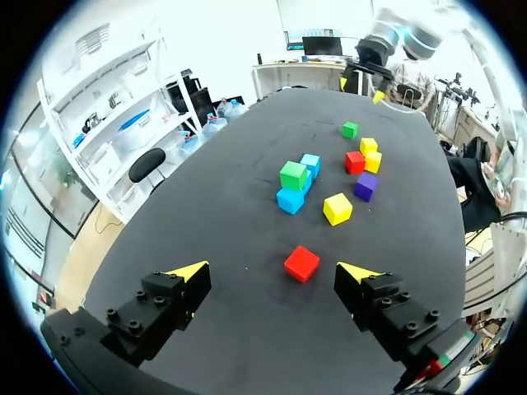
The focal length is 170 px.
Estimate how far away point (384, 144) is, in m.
0.35
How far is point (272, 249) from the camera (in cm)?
23.3
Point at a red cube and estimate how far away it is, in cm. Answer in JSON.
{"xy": [302, 263], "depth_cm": 18.4}
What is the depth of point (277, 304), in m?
0.18
